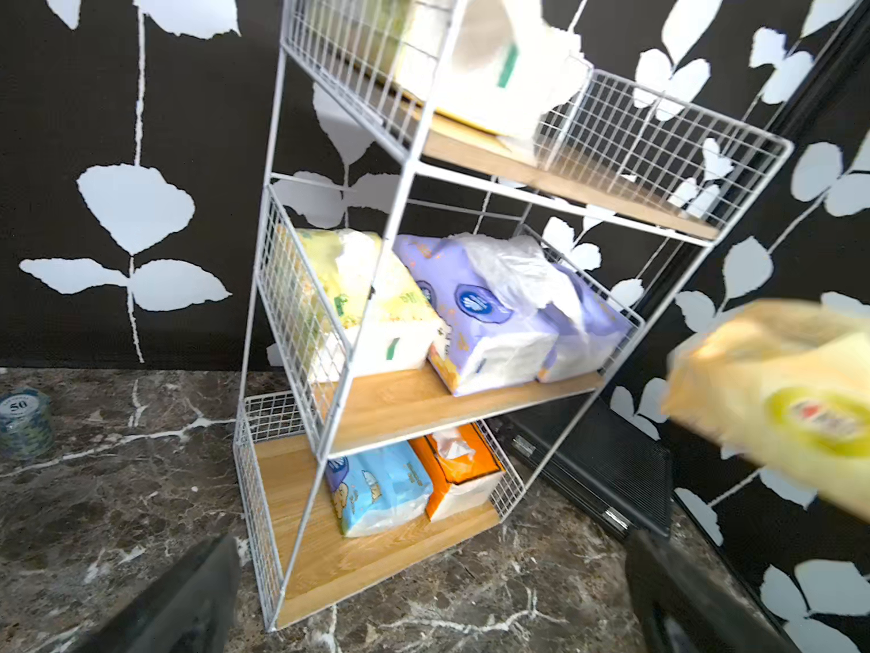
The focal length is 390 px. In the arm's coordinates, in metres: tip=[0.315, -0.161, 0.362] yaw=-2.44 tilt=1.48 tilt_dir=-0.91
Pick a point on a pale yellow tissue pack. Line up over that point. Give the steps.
Pale yellow tissue pack: pixel (850, 401)
Spot straight below the gripper: below the image
Offset right in the image ≈ 0.154 m
Offset up in the image ≈ 0.061 m
Image right, in the arm's axes = (cos(yaw), sin(yaw)) = (cos(-2.44), sin(-2.44)) = (-0.764, -0.645)
Image up, in the arm's axes = (-sin(yaw), cos(yaw)) = (0.645, -0.764)
Move = offset right × image right + offset up × image up = 0.154 × (-0.764, -0.645) + 0.061 × (0.645, -0.764) = (-0.078, -0.146) m
New position = tip + move = (0.315, -0.161) + (-0.078, -0.146) = (0.237, -0.307) m
Length of the move = √((-0.078)² + (-0.146)²) = 0.166 m
Lined up to begin with (within 0.02 m)? 0.166 ≥ 0.02, so no
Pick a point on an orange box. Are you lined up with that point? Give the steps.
Orange box: pixel (466, 478)
Spot straight below the gripper: below the image
Offset right in the image ≈ 0.134 m
Offset up in the image ≈ 0.250 m
Image right, in the arm's axes = (cos(yaw), sin(yaw)) = (cos(-2.44), sin(-2.44)) = (-0.764, -0.645)
Image up, in the arm's axes = (-sin(yaw), cos(yaw)) = (0.645, -0.764)
Move = offset right × image right + offset up × image up = 0.134 × (-0.764, -0.645) + 0.250 × (0.645, -0.764) = (0.059, -0.277) m
New position = tip + move = (0.315, -0.161) + (0.059, -0.277) = (0.374, -0.438) m
Length of the move = √(0.059² + (-0.277)²) = 0.283 m
Lined up (within 0.02 m)? 0.283 ≥ 0.02, so no
